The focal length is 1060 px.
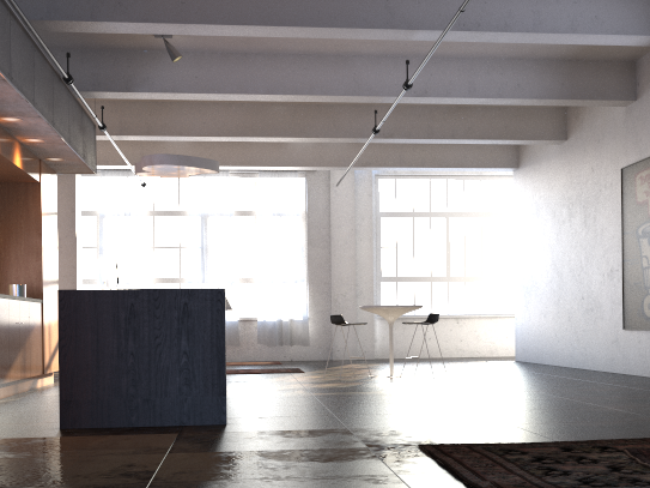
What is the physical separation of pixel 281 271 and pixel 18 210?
884 cm

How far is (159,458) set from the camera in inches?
219

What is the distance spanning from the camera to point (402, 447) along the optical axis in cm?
582

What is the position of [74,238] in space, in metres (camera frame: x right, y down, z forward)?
(-4.21, -0.08, 18.26)

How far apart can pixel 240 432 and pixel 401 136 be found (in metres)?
9.71

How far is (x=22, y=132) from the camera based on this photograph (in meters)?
11.2

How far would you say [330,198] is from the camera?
2139cm

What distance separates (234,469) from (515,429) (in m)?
2.31

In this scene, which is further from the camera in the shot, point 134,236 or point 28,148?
point 134,236

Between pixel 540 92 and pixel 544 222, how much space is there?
4.52 m

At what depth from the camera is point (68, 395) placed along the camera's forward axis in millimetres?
7400

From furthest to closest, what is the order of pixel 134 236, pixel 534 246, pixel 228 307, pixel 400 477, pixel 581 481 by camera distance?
pixel 134 236
pixel 534 246
pixel 228 307
pixel 400 477
pixel 581 481

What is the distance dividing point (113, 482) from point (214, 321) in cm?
284

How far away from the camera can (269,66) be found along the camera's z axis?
1301 centimetres

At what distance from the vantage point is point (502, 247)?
2199cm

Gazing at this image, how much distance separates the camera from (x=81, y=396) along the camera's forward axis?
24.3 ft

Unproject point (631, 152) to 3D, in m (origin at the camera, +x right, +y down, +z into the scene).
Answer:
(3.92, -1.17, 13.49)

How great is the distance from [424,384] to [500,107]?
572cm

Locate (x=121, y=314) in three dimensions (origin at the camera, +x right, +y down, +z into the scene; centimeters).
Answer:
(-141, 50, 747)

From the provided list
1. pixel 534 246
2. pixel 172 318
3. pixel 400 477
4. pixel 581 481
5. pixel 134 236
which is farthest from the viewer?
pixel 134 236

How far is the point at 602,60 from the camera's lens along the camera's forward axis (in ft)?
43.8

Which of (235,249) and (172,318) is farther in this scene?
(235,249)

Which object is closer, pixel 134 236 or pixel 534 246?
pixel 534 246
